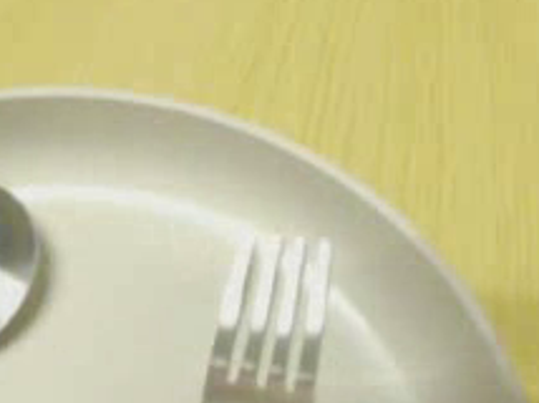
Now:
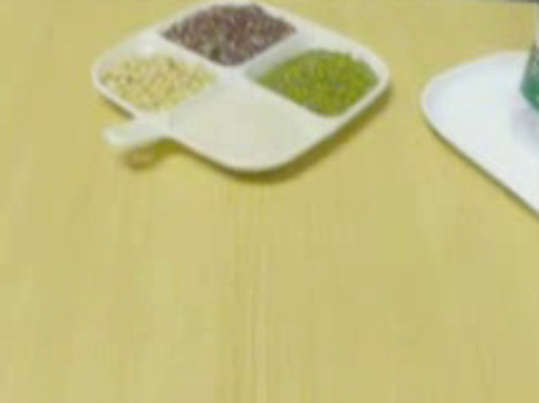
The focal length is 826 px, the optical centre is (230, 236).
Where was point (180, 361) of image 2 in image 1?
out of view
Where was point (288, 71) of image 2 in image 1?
out of view
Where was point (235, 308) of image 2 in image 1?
out of view
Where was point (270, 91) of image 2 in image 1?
out of view
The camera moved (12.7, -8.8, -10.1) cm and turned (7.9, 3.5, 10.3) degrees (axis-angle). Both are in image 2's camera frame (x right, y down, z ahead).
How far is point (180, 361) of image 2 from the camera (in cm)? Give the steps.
In image 1: out of view, so can't triangulate
Depth by eye ~ 39.1 cm
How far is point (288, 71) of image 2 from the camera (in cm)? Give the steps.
In image 1: out of view, so can't triangulate
Depth by eye ~ 53.9 cm
